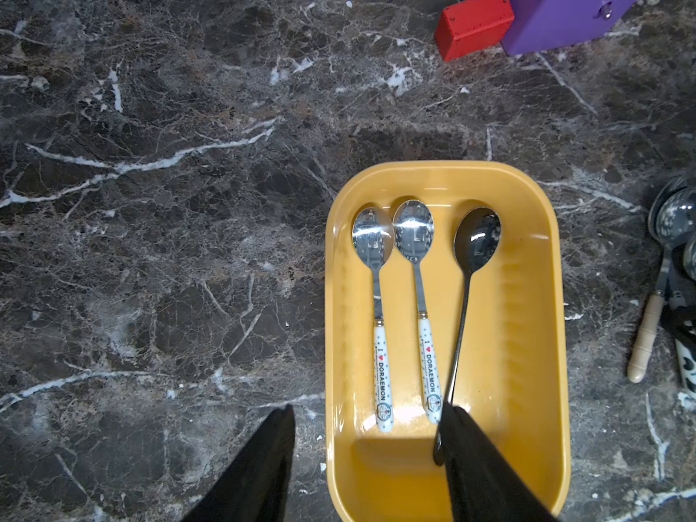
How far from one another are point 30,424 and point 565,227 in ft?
1.664

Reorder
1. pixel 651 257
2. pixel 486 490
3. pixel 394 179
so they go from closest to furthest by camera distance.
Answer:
pixel 486 490, pixel 394 179, pixel 651 257

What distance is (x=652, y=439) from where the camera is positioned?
0.824ft

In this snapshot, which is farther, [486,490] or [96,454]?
[96,454]

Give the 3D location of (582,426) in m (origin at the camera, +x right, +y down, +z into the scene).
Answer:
(0.211, 0.139, 0.254)

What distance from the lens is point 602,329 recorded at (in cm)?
25.7

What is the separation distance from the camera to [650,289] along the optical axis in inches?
10.11

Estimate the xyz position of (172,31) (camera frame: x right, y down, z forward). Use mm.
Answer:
(-167, -204, 283)

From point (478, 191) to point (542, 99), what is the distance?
0.123 metres

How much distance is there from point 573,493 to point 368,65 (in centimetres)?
40.9

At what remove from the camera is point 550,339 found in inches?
7.92

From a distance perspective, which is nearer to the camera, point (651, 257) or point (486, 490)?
point (486, 490)

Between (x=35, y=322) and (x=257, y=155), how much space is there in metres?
0.242

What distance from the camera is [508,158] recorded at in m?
0.266

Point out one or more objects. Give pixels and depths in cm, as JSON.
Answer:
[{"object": "storage box", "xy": [557, 316], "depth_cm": 19.5}, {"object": "black spoon", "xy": [471, 252], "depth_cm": 24.6}]

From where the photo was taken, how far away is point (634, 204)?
0.853ft

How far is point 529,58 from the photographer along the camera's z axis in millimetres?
268

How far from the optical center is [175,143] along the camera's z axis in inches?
10.96
